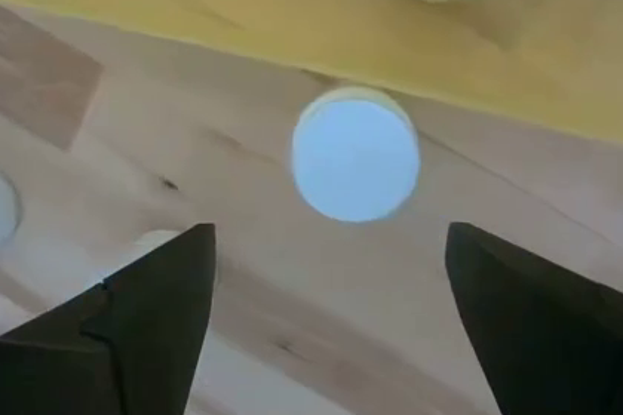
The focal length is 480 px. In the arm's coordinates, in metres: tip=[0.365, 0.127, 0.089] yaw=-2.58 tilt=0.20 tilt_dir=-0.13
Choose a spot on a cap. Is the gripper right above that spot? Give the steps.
Cap: at (355, 150)
Where the gripper would land: (340, 199)
Gap right in the image: about 0.003 m
Gap up in the image: about 0.015 m
Image right, in the arm's axes = (cos(yaw), sin(yaw)) = (cos(-2.58), sin(-2.58)) = (-0.846, -0.533)
Image up, in the arm's axes = (-sin(yaw), cos(yaw)) = (0.533, -0.846)
Move = gap right * image right + gap up * image up = 0.003 * (-0.846, -0.533) + 0.015 * (0.533, -0.846) = (0.005, -0.014) m
Goal = tip + move = (0.365, 0.127) + (0.005, -0.014) = (0.370, 0.113) m
Length of the move = sqrt(0.005^2 + (-0.014)^2) = 0.015 m
Lined up (within 0.02 m)? 0.015 < 0.02, so yes
